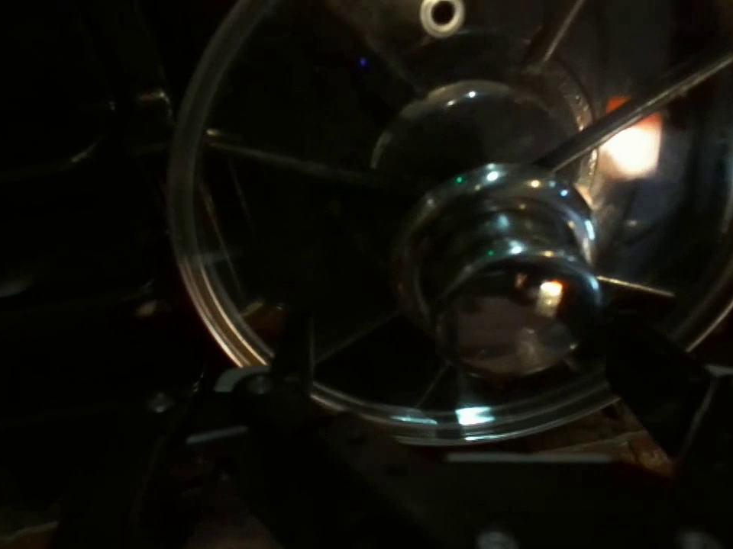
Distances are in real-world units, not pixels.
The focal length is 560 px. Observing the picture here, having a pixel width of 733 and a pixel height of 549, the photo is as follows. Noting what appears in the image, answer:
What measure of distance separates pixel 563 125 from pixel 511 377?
101 mm

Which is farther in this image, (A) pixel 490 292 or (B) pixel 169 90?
(B) pixel 169 90

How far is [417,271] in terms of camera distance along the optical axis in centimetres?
16.0

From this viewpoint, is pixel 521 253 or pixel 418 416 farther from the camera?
pixel 418 416

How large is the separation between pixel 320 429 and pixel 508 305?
74mm

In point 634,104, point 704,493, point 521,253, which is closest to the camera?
point 704,493

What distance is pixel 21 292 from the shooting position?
21.5cm

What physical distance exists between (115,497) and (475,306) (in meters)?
0.097

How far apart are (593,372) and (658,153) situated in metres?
0.087

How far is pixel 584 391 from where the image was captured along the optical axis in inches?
8.89

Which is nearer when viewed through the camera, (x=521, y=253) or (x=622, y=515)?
(x=622, y=515)

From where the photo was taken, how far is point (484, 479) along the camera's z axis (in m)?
0.091

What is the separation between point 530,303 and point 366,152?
9.5 centimetres

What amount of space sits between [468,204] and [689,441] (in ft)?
0.260

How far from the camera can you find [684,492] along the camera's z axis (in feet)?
0.262

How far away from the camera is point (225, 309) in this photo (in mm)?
190

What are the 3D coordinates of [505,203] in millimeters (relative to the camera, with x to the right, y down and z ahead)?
(37, -19, 152)

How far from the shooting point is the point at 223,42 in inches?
5.61

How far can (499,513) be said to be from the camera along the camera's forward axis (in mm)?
77

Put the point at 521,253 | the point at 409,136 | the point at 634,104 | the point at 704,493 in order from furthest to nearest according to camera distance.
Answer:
the point at 409,136
the point at 634,104
the point at 521,253
the point at 704,493

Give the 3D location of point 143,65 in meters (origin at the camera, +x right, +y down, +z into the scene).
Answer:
(-0.072, -0.068, 0.180)

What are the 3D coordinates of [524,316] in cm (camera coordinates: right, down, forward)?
(4.3, 1.1, 15.2)

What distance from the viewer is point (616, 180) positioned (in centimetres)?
21.5
